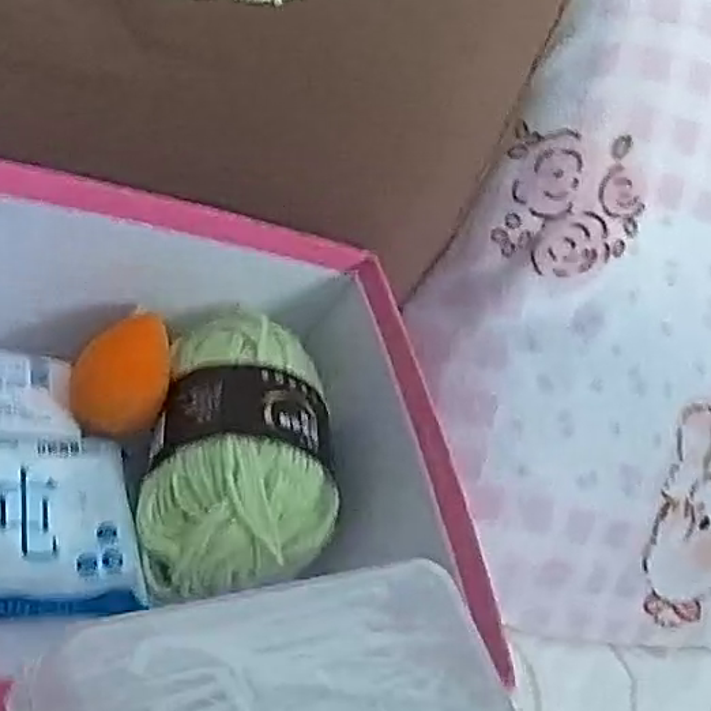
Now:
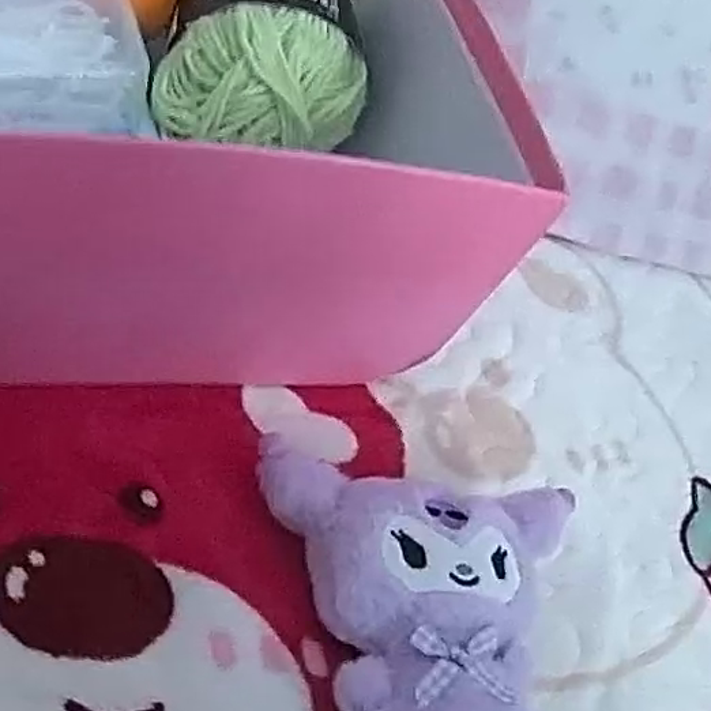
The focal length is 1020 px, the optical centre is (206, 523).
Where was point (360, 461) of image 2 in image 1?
out of view
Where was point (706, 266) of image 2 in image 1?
[624, 636]
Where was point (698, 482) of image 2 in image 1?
out of view
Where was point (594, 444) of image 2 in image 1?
out of view
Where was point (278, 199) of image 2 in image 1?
hidden
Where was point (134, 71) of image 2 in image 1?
[126, 502]
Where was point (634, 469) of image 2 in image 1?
out of view
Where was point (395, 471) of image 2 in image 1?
out of view
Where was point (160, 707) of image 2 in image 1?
out of view
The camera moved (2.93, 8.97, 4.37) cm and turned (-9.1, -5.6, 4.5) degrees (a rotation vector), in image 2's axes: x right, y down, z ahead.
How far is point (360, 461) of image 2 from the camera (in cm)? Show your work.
In image 1: out of view, so can't triangulate
Estimated depth ≈ 34.5 cm
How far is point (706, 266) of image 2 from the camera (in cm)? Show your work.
In image 1: (624, 636)
Lens distortion: too large to triangulate
Estimated depth ≈ 45.6 cm
